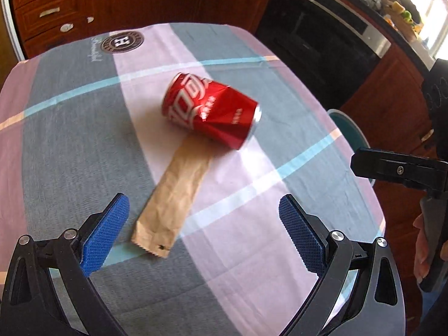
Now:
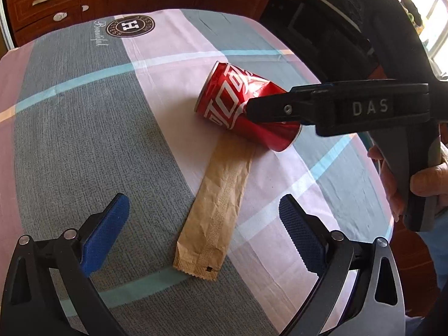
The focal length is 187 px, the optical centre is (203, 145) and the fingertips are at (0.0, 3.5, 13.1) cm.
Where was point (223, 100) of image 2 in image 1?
[180, 104]
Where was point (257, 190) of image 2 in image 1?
[215, 184]
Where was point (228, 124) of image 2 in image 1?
[188, 125]
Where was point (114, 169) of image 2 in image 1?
[96, 162]
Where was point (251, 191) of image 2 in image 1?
[209, 184]
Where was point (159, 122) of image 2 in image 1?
[135, 125]
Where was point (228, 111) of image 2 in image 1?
[184, 114]
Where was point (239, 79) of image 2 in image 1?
[196, 87]
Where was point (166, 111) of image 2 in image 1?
[142, 115]
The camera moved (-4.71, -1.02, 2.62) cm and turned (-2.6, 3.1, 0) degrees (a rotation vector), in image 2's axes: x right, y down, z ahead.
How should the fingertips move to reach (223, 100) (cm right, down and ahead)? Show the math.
In image 1: (180, 104)
Lens distortion: small
Corrected for the turn = (180, 104) rotated by (2.6, -3.1, 0) degrees = (169, 95)
Shift in x = 169 - 223 = -54 px
Pixels from centre = 169 - 203 = -34 px
Depth = (focal length * move right - pixels from centre * move ahead) / shift = (187 * (-4.71) - (-34) * 2.62) / (-54) = (-880.77 - (-89.08)) / (-54) = -791.69 / (-54) = 14.7 cm
Right of the camera = (x - centre x) * depth / focal length = (223 - 203) * 14.7 / 187 = 1.6 cm
Down from the camera = (y - centre y) * depth / focal length = (100 - 145) * 14.7 / 187 = -3.5 cm
From the fingertips = (right, down, depth) - fingertips = (1.6, -3.5, 14.7) - (0.0, 3.5, 13.1) = (1.6, -7.0, 1.6) cm
Is that point where the fingertips would close? no
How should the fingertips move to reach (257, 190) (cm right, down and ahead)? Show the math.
In image 1: (215, 184)
Lens distortion: small
Corrected for the turn = (215, 184) rotated by (2.6, -3.1, 0) degrees = (205, 175)
Shift in x = 205 - 257 = -52 px
Pixels from centre = 205 - 203 = 2 px
Depth = (focal length * move right - pixels from centre * move ahead) / shift = (187 * (-4.71) - 2 * 2.62) / (-52) = (-880.77 - 5.24) / (-52) = -886.01 / (-52) = 17.0 cm
Right of the camera: about 5.2 cm
Down from the camera: about 4.3 cm
From the fingertips = (right, down, depth) - fingertips = (5.2, 4.3, 17.0) - (0.0, 3.5, 13.1) = (5.2, 0.8, 3.9) cm
Is that point where the fingertips would close? no
